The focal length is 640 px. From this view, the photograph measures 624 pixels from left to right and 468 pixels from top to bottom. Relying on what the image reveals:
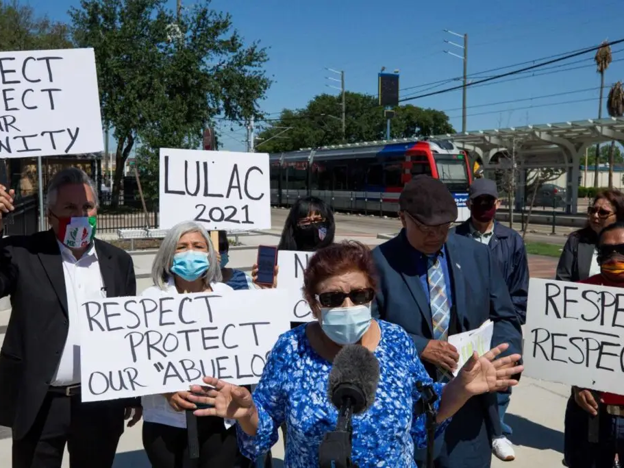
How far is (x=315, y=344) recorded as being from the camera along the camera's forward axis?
2178mm

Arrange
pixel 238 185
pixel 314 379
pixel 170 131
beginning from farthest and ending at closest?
pixel 170 131 → pixel 238 185 → pixel 314 379

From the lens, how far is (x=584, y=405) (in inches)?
120

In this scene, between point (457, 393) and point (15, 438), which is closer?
point (457, 393)

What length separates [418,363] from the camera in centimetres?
225

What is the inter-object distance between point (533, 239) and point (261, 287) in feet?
63.7

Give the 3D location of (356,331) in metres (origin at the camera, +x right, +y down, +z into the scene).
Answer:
(0.15, 0.32, 2.11)

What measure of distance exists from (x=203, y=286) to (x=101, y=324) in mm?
599

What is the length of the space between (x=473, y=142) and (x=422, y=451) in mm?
33345

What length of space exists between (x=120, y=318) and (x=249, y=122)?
29.1m

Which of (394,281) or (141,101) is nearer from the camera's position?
(394,281)

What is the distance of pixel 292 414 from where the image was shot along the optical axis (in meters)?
2.09

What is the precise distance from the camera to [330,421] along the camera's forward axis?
6.68 feet

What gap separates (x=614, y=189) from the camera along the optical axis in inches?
184

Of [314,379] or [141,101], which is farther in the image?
[141,101]

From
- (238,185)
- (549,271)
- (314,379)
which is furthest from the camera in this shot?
(549,271)

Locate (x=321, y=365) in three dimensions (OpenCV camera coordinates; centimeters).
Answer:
(3, 44, 212)

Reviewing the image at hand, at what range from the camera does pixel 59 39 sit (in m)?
32.1

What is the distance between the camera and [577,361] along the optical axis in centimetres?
303

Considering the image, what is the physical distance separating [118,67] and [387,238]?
14.3 metres

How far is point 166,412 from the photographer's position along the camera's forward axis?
290 cm

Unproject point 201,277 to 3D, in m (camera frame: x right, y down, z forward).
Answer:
(-0.54, 0.21, 3.13)

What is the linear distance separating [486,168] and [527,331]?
33170 millimetres
